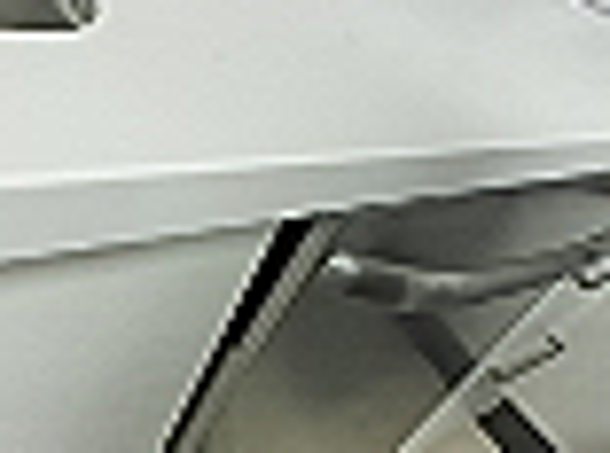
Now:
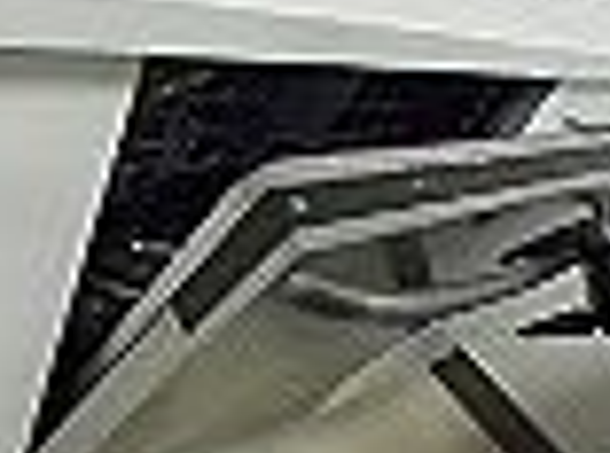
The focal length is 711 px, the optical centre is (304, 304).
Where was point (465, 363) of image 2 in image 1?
[514, 418]
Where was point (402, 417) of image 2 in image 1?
out of view
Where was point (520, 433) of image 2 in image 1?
out of view
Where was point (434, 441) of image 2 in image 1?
out of view
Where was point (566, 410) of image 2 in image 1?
out of view
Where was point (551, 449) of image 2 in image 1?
out of view
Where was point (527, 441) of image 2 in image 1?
out of view
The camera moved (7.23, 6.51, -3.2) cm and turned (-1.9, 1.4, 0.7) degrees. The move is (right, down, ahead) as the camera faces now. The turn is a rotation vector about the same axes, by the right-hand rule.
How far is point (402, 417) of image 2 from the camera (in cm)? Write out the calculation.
Same point in image 1: out of view, so can't triangulate
Depth by eye ≈ 160.1 cm
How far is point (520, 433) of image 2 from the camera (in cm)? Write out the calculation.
Same point in image 1: out of view, so can't triangulate
Depth by eye ≈ 161.5 cm
